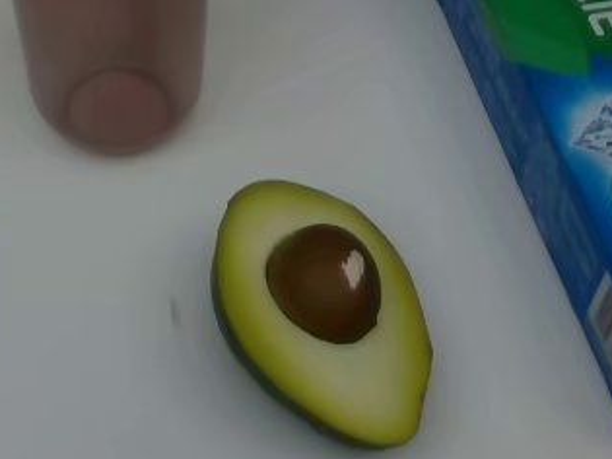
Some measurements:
[INFO] the avocado width, estimated: 8.1 cm
[INFO] measured depth of the avocado: 34.7 cm
